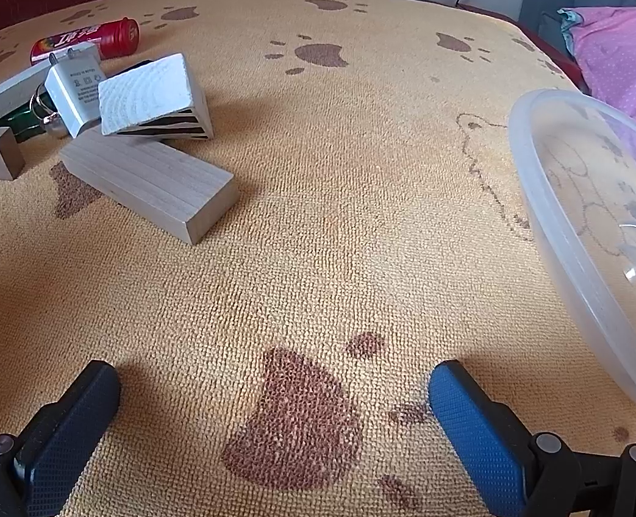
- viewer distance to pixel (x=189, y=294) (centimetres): 12.5
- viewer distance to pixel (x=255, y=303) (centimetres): 12.6
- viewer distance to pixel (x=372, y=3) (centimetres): 33.6
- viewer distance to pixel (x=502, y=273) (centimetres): 14.3
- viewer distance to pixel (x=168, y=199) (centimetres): 13.1
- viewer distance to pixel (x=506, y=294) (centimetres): 13.8
